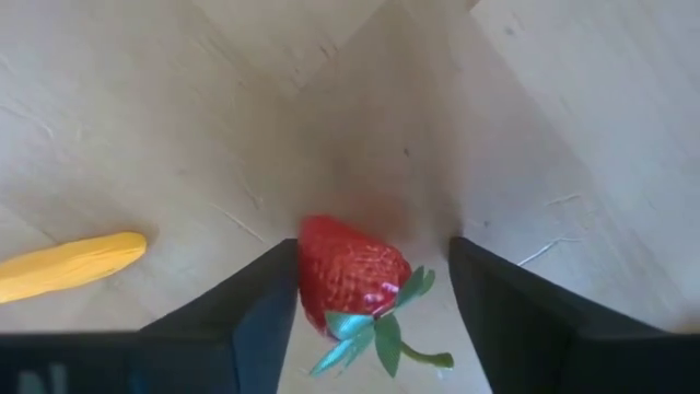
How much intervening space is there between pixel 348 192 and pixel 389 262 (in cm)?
2.3

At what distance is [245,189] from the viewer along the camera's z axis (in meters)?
0.10

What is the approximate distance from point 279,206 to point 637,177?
98 millimetres

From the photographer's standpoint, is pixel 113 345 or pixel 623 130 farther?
pixel 623 130

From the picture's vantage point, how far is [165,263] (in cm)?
11.9

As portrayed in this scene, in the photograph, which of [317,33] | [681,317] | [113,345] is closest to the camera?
[113,345]

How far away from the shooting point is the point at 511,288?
74mm

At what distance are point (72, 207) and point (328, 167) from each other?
0.08 m

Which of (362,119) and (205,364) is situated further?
(362,119)

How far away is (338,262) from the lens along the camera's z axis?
0.312 feet

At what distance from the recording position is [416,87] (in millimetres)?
87

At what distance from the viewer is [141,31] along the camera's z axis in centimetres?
8.7

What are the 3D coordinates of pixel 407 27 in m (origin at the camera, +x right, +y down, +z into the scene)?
(0.014, -0.039, 0.082)

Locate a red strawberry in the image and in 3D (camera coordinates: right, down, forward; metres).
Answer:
(352,273), at (0.001, 0.021, 0.094)

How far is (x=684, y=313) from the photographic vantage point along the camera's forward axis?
107mm

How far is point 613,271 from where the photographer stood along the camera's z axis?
0.342 feet

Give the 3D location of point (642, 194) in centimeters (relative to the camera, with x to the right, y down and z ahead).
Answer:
(7.8, 0.0, 9.3)
